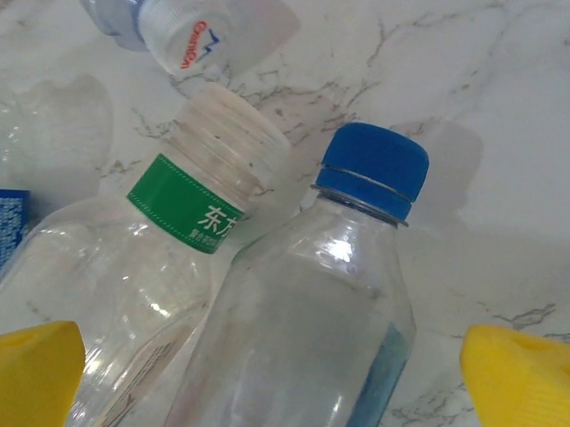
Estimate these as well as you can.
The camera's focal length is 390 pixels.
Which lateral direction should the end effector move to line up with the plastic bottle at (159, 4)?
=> left
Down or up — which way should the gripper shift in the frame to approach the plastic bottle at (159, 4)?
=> up
